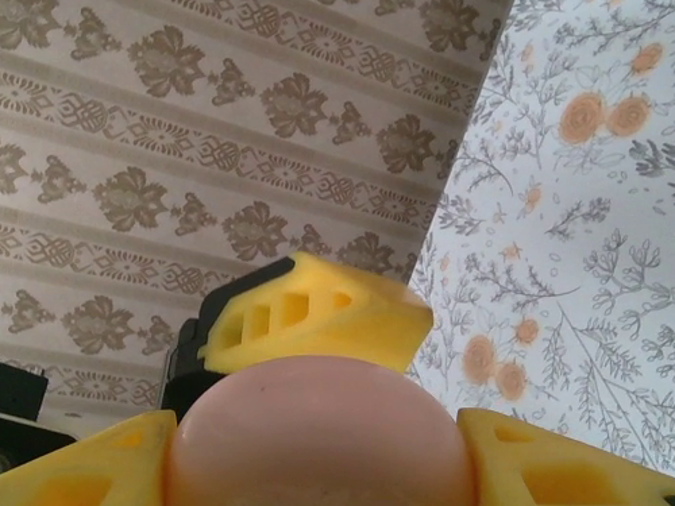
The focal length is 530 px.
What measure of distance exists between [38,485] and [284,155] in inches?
20.24

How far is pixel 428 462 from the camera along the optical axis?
73 millimetres

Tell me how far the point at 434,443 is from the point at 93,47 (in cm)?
51.9

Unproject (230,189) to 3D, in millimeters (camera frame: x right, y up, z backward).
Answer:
(-115, 68, -556)

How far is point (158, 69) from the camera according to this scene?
50.0 cm

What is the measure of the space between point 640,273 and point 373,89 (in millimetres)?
344

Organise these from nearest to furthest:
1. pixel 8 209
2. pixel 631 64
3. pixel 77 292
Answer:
pixel 631 64 → pixel 8 209 → pixel 77 292

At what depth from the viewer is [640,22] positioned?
366mm

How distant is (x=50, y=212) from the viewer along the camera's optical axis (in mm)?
505

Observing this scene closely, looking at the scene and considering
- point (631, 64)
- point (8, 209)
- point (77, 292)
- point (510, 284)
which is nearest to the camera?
point (631, 64)

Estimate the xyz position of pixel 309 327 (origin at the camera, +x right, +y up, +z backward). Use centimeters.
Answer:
(-0.7, -1.7, -12.3)

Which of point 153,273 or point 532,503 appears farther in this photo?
point 153,273

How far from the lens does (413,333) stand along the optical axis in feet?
0.397

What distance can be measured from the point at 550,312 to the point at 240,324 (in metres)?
0.297

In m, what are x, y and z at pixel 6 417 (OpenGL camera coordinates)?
(-0.079, -0.039, -0.121)

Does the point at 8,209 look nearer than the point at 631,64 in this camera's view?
No

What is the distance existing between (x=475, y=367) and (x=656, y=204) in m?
0.186

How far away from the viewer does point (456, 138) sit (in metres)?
0.622

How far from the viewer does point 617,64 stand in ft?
1.233

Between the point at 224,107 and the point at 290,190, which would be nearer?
the point at 224,107

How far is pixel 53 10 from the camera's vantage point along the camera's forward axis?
0.458 metres

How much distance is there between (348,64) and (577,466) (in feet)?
1.762

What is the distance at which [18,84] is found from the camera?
46.5cm
